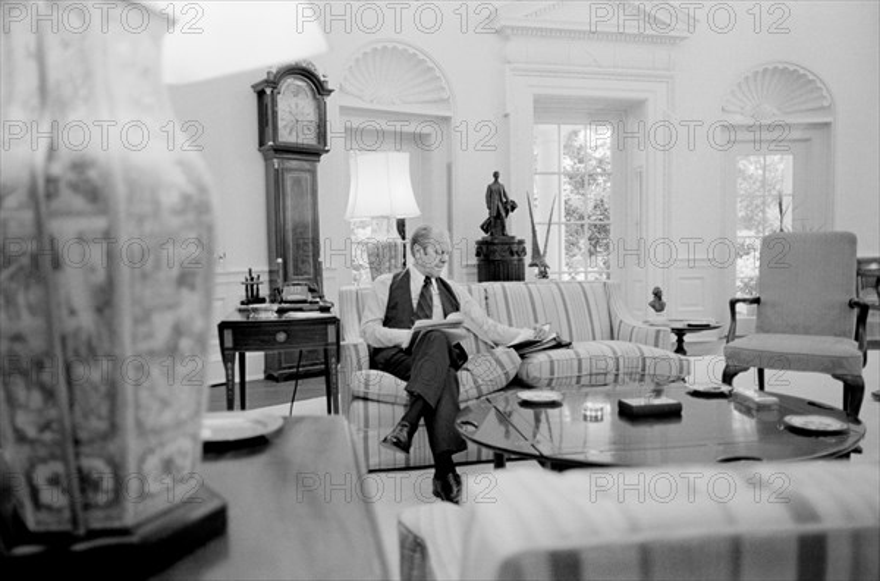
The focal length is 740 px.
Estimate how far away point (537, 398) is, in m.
2.771
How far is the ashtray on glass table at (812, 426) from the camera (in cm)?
232.7
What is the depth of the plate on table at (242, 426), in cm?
94.7
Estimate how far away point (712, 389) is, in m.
2.865
